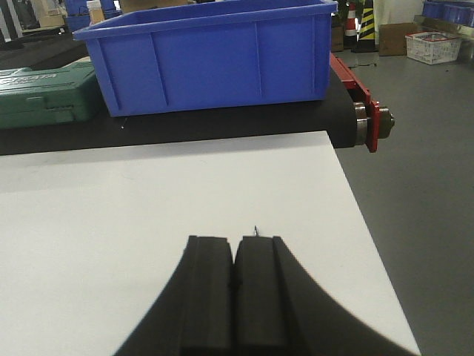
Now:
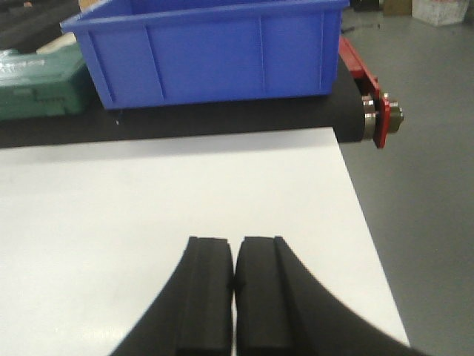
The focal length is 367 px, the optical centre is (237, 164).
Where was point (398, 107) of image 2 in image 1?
[388, 113]
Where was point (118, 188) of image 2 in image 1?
[121, 181]
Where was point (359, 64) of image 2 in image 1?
[352, 77]
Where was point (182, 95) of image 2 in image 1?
[184, 101]
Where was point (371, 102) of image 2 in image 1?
[362, 107]
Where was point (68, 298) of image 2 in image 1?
[69, 268]
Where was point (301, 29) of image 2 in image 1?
[294, 36]
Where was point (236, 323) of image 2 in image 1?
moved
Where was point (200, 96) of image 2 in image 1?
[201, 102]
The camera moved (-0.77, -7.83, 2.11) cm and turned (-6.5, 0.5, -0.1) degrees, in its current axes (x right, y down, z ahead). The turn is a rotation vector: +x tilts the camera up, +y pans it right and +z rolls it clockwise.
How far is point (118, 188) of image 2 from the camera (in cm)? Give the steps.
Match in image 1: (121, 181)
Lens distortion: small
Corrected for the turn = (121, 181) rotated by (6.5, -0.5, 0.1) degrees = (117, 139)
Shift in y = 139 − 188 = -49 px
Pixels from centre = 139 − 164 = -25 px
Depth = (focal length × move down − pixels from centre × move ahead) / shift = (367 × (-7.83) − (-25) × 2.11) / (-49) = (-2873.61 − (-52.75)) / (-49) = -2820.86 / (-49) = 57.6 cm
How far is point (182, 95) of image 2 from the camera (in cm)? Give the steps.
Match in image 1: (184, 101)
Lens distortion: small
Corrected for the turn = (184, 101) rotated by (6.5, -0.5, 0.1) degrees = (179, 57)
Shift in y = 57 − 95 = -38 px
Pixels from centre = 57 − 164 = -107 px
Depth = (focal length × move down − pixels from centre × move ahead) / shift = (367 × (-7.83) − (-107) × 2.11) / (-38) = (-2873.61 − (-225.77)) / (-38) = -2647.84 / (-38) = 69.7 cm
